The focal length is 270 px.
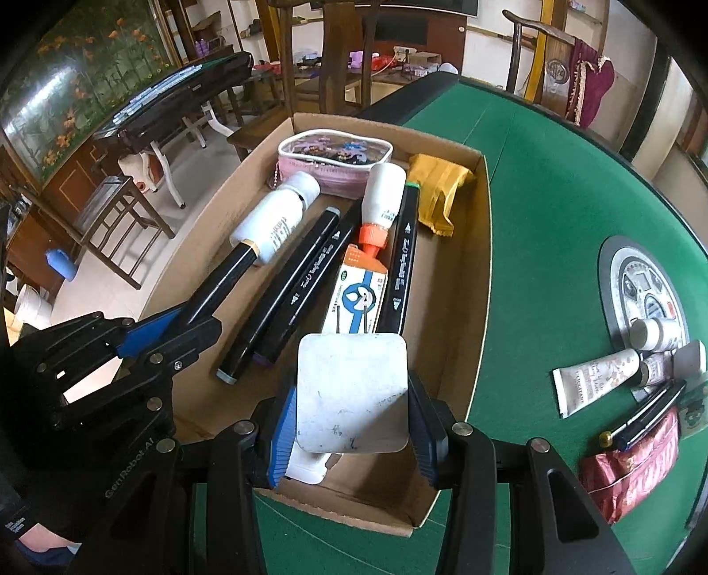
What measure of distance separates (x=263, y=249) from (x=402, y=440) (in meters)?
0.14

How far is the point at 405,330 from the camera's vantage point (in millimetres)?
173

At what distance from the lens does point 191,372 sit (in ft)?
0.54

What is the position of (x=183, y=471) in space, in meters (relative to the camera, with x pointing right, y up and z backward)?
(-0.050, -0.049, -0.058)

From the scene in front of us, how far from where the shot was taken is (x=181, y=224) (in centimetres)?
133.6

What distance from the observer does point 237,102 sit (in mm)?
1696

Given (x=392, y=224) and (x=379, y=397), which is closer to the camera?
(x=379, y=397)

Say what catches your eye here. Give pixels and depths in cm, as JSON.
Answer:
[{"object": "white charger plug", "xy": [351, 393], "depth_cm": 10.1}]

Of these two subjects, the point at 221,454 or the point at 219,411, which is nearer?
the point at 221,454

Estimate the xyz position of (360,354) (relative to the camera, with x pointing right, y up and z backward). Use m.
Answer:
(0.004, -0.020, -0.106)

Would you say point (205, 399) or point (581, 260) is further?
point (581, 260)

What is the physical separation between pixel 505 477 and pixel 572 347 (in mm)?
165

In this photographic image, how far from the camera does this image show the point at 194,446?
68 millimetres

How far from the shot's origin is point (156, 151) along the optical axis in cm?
109.2

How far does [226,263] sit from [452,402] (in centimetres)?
15.5

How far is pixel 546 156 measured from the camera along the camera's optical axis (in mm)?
269

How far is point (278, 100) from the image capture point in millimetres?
1715

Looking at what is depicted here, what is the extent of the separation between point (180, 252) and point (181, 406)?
11.1 cm
